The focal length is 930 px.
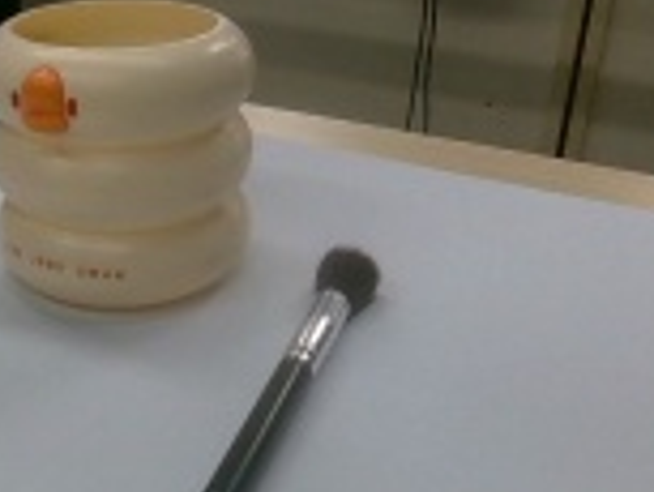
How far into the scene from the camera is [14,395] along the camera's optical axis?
295 mm

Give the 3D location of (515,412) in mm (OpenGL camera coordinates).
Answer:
(59, -54, -309)

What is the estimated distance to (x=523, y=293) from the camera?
1.251 ft

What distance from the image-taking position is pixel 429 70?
5.370ft

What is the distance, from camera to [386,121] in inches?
66.46

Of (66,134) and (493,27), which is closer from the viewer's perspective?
(66,134)

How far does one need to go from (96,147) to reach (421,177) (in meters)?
0.209

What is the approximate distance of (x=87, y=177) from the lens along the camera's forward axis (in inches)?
12.45

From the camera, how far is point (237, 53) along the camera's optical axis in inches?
13.16

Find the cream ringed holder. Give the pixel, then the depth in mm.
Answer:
(117, 156), 317 mm

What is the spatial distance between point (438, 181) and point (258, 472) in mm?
244

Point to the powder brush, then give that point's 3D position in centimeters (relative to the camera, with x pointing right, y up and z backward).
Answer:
(288, 387), at (-1.3, -4.5, -29.5)

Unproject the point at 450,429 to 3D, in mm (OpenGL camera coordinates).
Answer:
(38, -58, -298)

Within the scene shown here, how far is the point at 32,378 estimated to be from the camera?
305 millimetres

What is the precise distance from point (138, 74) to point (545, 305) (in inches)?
7.04

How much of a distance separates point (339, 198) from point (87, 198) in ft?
0.528

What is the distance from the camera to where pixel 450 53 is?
1612 mm

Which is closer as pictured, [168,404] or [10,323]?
[168,404]
